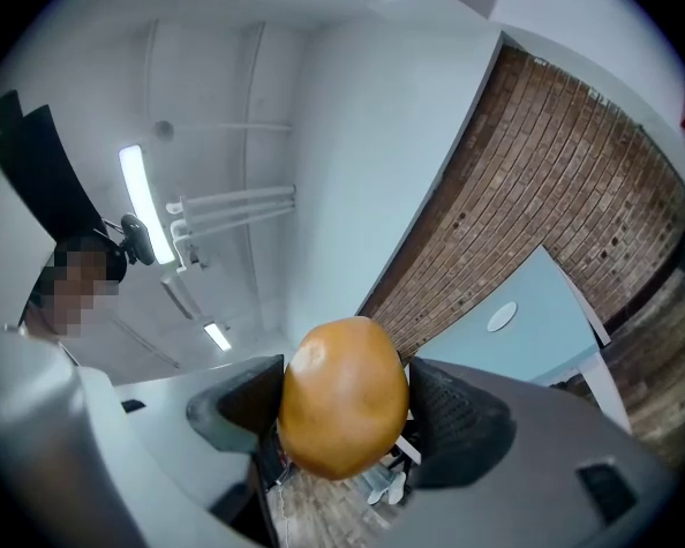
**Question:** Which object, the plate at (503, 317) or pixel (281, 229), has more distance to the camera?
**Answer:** It's pixel (281, 229).

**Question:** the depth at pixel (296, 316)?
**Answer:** 10.6 ft, roughly.

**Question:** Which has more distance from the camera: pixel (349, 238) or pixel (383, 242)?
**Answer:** My answer is pixel (349, 238).

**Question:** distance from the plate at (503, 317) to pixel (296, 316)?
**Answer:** approx 10.3 ft

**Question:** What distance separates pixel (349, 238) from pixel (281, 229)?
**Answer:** Straight line: 4.5 ft.

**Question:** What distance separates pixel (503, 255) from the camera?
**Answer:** 2.6 ft from the camera.

